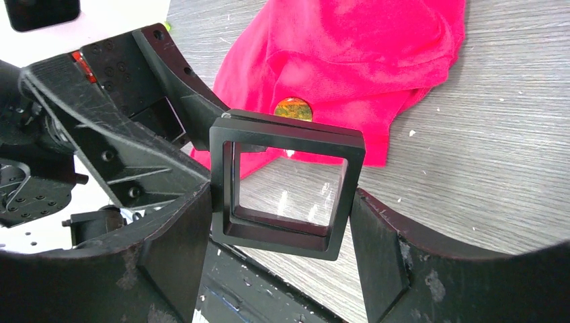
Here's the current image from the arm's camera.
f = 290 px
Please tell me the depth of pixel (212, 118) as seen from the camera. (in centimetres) 20.6 cm
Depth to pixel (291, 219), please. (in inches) 6.4 in
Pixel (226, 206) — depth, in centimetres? 14.7 cm
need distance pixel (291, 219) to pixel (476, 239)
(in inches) 6.2 in
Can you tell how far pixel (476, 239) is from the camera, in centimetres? 22.2 cm
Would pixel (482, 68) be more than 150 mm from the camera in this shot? yes
